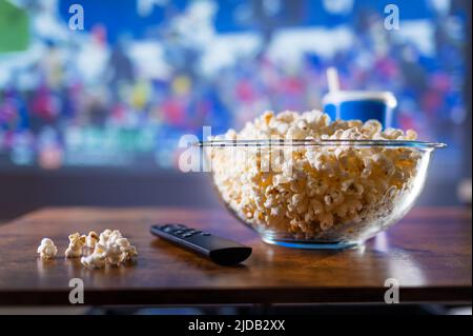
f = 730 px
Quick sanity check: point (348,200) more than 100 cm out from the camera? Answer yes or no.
No.

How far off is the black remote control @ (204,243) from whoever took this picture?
70.3 cm.

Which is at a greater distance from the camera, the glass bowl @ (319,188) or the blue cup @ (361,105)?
The blue cup.

